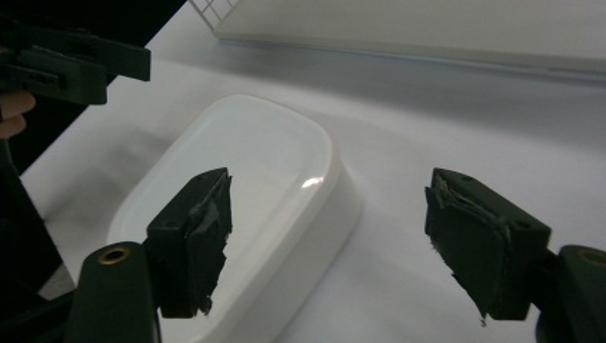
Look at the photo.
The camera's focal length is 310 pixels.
* **the spot at (583, 112) observed depth:** 16 centimeters.
* **the spot at (177, 143) observed depth:** 19 centimeters.
* **the spot at (252, 132) observed depth:** 17 centimeters.
* **the spot at (415, 86) observed depth:** 21 centimeters.
* **the spot at (583, 176) observed depth:** 15 centimeters.
* **the spot at (205, 197) observed depth:** 8 centimeters.
* **camera range to the spot at (170, 73):** 39 centimeters.
* **distance the spot at (170, 73) to the spot at (177, 143):** 24 centimeters.
